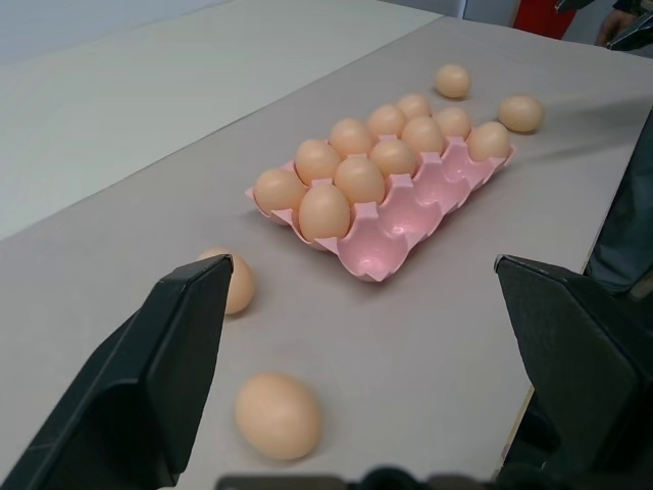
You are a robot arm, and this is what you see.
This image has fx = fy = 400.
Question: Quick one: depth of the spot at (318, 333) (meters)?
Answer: 0.251 m

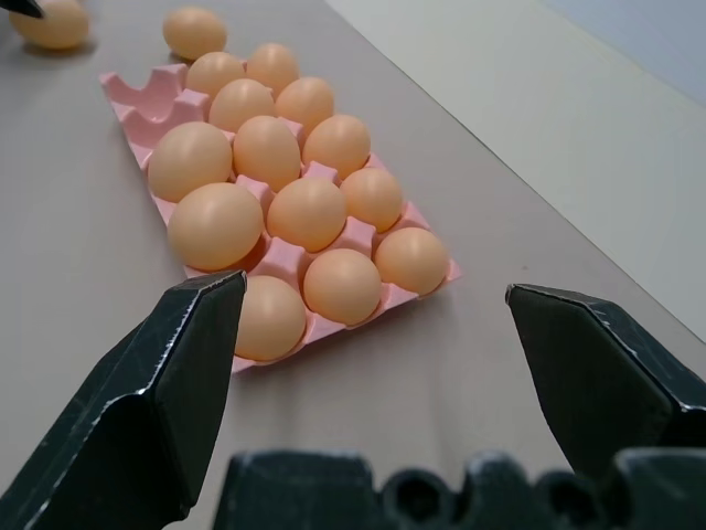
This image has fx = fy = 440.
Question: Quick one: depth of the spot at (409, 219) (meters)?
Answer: 0.258 m

